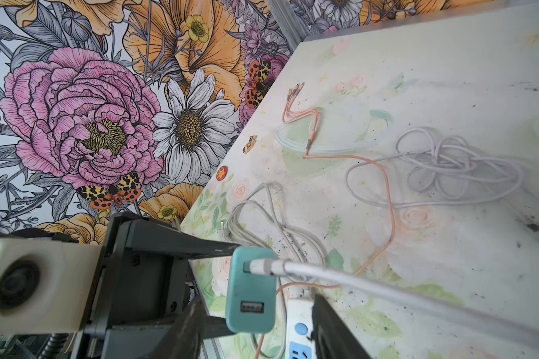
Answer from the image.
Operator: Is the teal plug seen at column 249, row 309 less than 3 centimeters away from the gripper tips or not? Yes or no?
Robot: yes
